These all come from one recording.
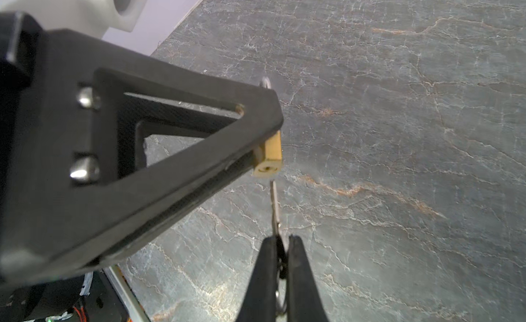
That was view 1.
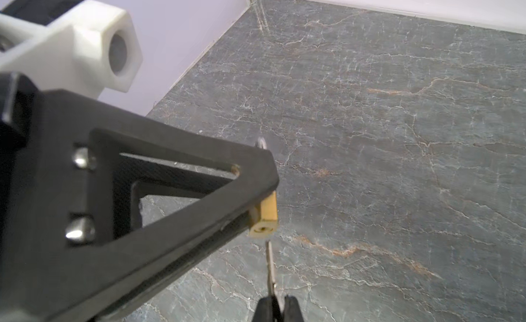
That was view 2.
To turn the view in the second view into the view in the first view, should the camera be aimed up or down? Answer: down
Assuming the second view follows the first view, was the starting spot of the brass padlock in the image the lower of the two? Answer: no
